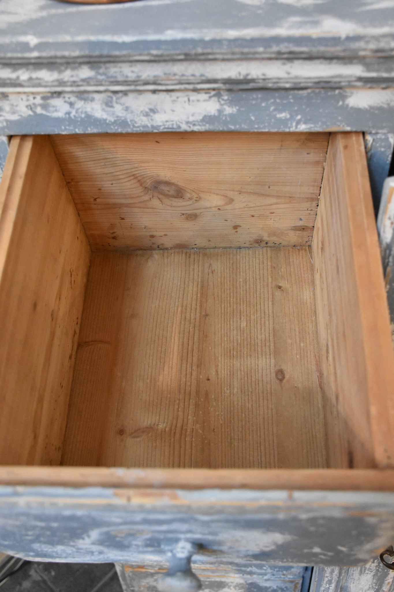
Compute the real length of the light wood plank at 193,189. Give it in cm. Answer: 29.0cm
How far does the light wood plank at 193,189 lie from the point of view of this shot? Give it in cm. Answer: 86.7cm
